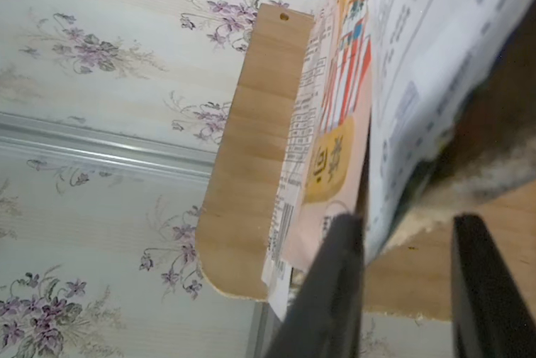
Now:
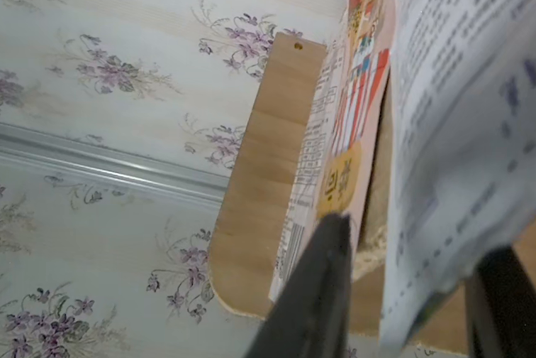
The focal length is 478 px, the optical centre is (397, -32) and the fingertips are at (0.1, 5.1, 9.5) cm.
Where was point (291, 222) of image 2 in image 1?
[282, 202]
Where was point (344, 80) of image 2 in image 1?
[333, 50]
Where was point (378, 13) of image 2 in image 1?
out of view
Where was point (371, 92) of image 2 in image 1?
[365, 61]
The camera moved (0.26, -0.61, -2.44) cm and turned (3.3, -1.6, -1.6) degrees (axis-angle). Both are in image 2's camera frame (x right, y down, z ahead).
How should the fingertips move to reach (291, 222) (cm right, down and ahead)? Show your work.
Match in image 1: (282, 202)
Lens distortion: small, but non-square pixels can throw off triangulation
Depth ≈ 29.8 cm
Right of the camera ≈ -6.6 cm
Down from the camera ≈ 14.8 cm
From the fingertips = (right, down, depth) - fingertips = (-6.6, 14.8, 29.8) - (0.1, 5.1, 9.5) = (-6.7, 9.7, 20.3) cm
Between the fingers? no
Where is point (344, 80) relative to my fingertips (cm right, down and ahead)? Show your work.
Match in image 1: (333, 50)
Lens distortion: small
Corrected for the turn = (333, 50) rotated by (-3.3, 1.6, 1.6) degrees = (343, 77)
Parallax in y = 77 - 80 = -3 px, too small to triangulate
Depth ≈ 26.9 cm
Right of the camera ≈ -3.0 cm
Down from the camera ≈ 5.9 cm
From the fingertips = (right, down, depth) - fingertips = (-3.0, 5.9, 26.9) - (0.1, 5.1, 9.5) = (-3.1, 0.8, 17.4) cm
Between the fingers? no
